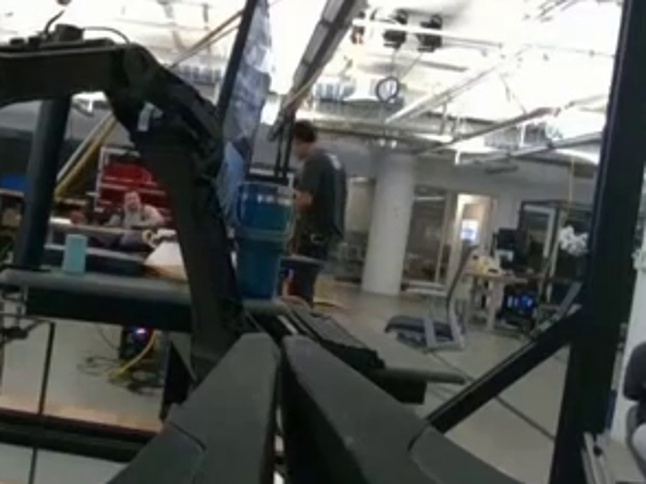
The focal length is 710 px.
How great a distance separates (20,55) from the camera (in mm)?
488

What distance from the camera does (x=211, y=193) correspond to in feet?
2.118

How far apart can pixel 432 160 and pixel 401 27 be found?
0.891 meters

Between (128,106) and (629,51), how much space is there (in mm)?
455

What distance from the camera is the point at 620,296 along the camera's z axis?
70.8 centimetres

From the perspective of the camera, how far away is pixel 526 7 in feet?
14.944

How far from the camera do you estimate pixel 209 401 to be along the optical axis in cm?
7.9

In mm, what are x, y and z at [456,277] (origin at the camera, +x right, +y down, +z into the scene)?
(792, 216, 4520)

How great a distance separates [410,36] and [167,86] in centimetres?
430.9

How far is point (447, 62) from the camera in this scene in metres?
4.774

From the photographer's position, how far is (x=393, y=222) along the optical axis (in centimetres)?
475.7

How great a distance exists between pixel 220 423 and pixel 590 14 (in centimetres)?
505.4

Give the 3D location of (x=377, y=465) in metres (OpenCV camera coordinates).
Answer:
(0.005, 0.021, 0.067)

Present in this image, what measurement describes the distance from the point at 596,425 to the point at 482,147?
425.4 centimetres

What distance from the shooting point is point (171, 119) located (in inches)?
24.01

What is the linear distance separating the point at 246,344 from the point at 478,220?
4681 millimetres

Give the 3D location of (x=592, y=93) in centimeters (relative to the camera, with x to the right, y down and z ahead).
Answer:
(168.4, -94.9, 481.8)

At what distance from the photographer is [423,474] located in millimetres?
66
